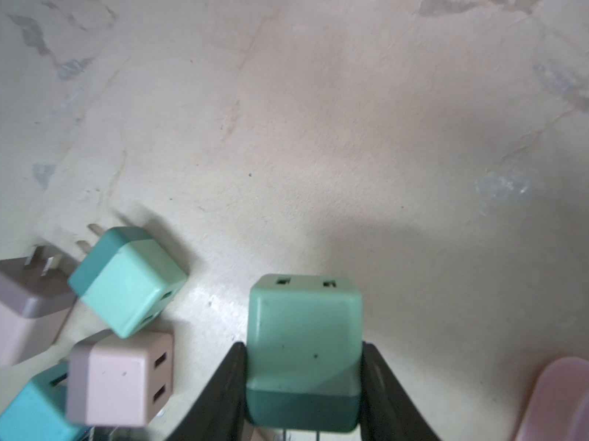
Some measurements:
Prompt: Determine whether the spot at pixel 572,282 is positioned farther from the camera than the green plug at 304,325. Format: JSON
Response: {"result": true}

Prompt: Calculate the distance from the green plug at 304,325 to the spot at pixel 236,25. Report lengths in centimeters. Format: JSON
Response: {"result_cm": 17.6}

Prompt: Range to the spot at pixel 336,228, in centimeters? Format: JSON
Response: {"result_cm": 15.1}

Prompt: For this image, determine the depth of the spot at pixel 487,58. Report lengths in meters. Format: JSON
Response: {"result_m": 0.142}

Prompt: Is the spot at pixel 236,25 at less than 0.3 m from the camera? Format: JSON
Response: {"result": true}

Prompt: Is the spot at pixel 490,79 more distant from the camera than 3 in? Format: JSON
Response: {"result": true}

